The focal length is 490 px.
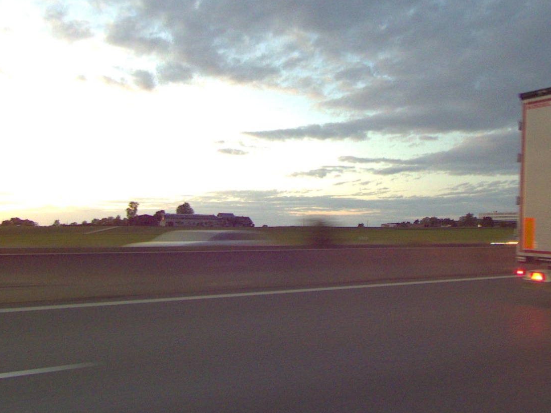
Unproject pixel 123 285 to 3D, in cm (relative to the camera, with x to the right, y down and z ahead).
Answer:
(-296, 148, 938)

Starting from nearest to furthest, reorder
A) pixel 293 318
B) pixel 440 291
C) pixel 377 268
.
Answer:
1. pixel 293 318
2. pixel 440 291
3. pixel 377 268

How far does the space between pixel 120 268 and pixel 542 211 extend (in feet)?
24.5

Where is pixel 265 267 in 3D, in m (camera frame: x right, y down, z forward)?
(-0.23, 1.37, 11.42)

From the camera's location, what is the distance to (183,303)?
28.7 feet

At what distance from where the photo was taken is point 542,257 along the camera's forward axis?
26.6 feet

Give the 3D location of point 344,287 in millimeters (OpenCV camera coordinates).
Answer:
(1577, 1805, 11495)

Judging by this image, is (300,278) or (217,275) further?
(300,278)

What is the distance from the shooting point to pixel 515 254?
27.7 ft

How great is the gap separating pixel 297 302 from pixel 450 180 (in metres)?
3.47

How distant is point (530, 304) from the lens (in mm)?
9714

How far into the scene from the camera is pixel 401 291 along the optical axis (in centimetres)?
1108

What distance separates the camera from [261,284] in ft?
36.6

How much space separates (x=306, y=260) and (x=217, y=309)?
4.25 meters

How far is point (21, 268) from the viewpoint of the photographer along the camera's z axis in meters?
8.49

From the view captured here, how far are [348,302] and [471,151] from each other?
11.0 ft

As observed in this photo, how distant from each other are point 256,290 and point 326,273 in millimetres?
2397

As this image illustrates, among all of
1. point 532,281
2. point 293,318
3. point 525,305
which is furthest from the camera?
point 525,305

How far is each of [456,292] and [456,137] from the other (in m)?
3.70

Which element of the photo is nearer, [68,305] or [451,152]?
[68,305]

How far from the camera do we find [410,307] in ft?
29.2

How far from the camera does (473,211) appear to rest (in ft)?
30.0

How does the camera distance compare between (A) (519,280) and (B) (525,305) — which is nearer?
(A) (519,280)
